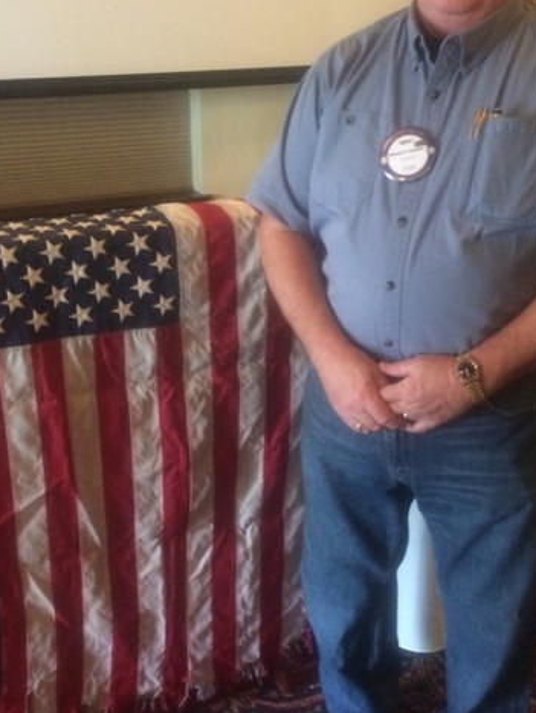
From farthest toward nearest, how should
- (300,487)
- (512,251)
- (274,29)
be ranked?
(274,29), (300,487), (512,251)

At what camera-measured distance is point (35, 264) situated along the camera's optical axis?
3.96ft

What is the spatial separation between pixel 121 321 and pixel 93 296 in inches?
2.4

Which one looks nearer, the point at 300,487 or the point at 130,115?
the point at 300,487

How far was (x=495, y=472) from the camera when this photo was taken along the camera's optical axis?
120cm

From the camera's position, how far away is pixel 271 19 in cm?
264

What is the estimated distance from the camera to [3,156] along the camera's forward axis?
8.61ft

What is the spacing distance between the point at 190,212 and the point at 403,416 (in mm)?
491

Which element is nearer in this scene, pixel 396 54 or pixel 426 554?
pixel 396 54

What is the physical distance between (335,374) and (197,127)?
6.17 feet

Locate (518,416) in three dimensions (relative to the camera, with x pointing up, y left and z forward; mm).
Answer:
(-88, -370, 1193)

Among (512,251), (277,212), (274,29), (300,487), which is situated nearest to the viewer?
(512,251)

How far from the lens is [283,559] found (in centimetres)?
160

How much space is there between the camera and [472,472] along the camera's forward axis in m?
1.21

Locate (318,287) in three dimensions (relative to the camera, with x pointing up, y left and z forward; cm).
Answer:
(11, -8, 128)

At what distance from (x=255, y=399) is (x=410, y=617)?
0.66 m

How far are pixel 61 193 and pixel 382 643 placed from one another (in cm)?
191

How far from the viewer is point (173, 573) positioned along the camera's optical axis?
149 centimetres

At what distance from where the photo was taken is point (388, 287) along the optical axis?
1.17 metres

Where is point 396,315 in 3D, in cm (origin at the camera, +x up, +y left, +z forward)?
(6, -19, 117)

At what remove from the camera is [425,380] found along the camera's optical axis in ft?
3.72

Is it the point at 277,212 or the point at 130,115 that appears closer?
the point at 277,212

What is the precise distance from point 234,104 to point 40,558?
1914mm
